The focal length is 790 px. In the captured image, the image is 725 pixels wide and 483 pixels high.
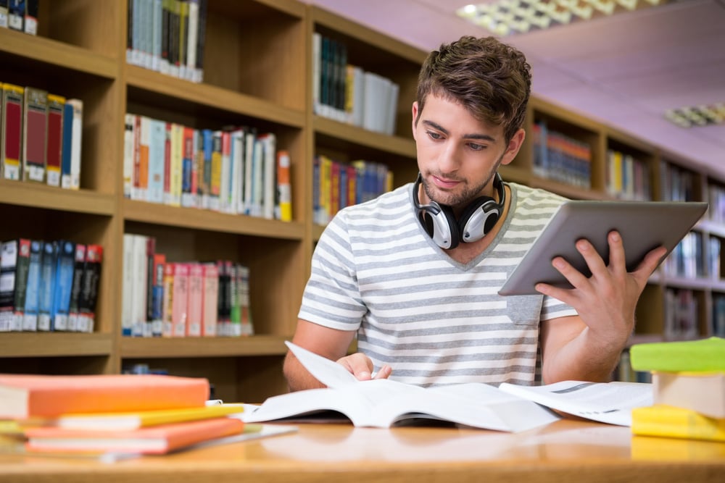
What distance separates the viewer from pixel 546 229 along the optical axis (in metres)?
0.94

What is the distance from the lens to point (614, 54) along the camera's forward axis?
409 cm

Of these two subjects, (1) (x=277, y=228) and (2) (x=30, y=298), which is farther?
(1) (x=277, y=228)

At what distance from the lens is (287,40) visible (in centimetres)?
275

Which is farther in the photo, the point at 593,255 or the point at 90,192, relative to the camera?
the point at 90,192

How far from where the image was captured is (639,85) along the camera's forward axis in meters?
4.66

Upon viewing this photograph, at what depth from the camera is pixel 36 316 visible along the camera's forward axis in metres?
1.95

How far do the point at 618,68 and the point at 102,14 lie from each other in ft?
10.0

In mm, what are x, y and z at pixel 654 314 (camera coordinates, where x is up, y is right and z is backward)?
(-462, 1840, -4953)

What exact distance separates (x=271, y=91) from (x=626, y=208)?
2003mm

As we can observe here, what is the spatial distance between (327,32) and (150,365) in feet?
4.43

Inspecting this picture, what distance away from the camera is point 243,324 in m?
2.58

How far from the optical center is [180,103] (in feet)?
7.97

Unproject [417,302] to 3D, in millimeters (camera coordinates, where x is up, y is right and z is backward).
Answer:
(-118, 106, -1526)

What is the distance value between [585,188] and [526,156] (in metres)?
0.68

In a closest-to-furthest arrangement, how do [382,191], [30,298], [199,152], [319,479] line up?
[319,479]
[30,298]
[199,152]
[382,191]

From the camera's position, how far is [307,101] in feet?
8.84

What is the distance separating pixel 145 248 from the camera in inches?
88.0

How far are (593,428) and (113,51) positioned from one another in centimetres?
172

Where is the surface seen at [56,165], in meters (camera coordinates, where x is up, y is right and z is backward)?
(0.20, -0.79, -2.02)

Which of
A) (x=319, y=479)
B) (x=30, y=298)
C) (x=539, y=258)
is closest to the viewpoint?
(x=319, y=479)

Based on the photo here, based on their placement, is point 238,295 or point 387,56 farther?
point 387,56

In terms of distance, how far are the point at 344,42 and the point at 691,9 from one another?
1.60 meters
